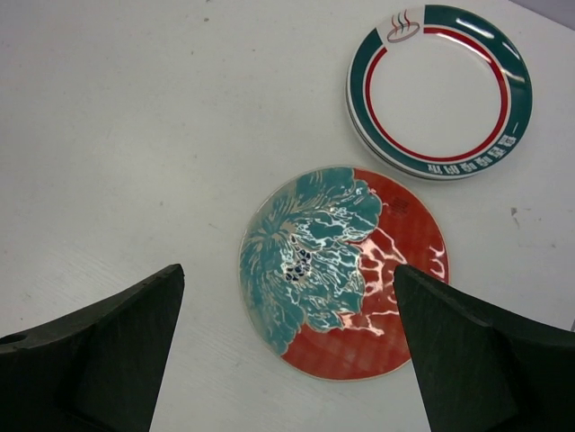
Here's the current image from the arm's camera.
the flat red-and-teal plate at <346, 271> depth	36.7 centimeters
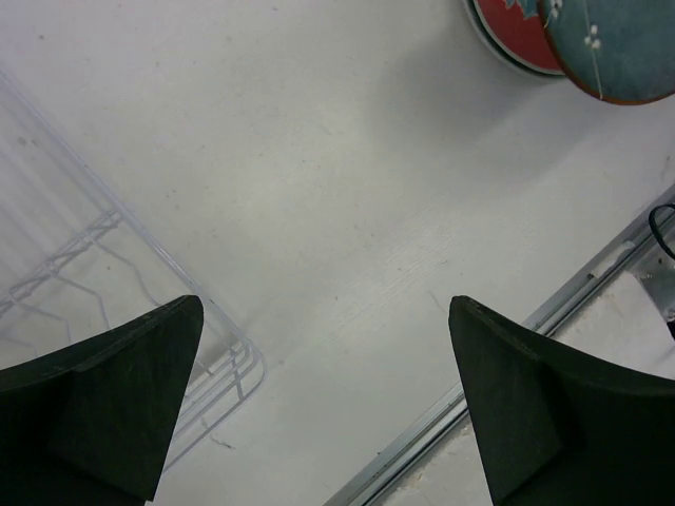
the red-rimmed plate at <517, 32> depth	44.1 centimeters
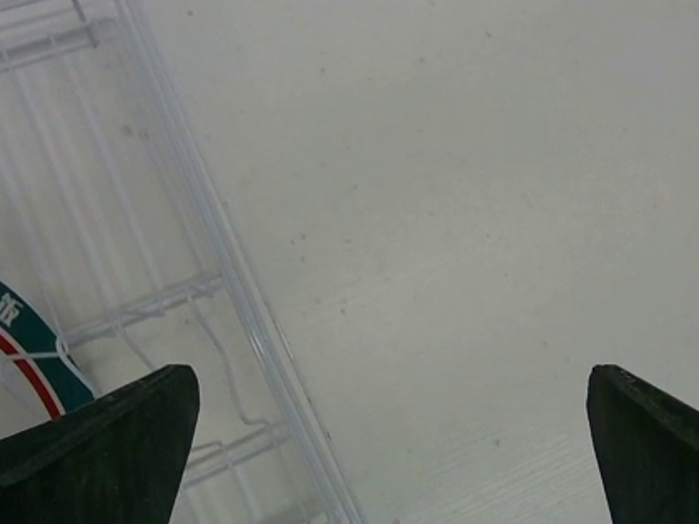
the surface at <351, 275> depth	44.9 centimeters
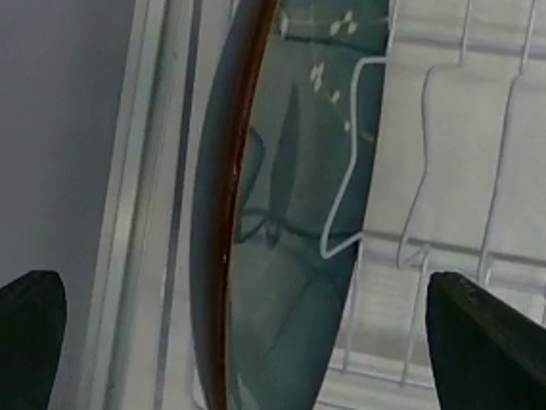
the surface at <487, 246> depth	36.7 centimeters
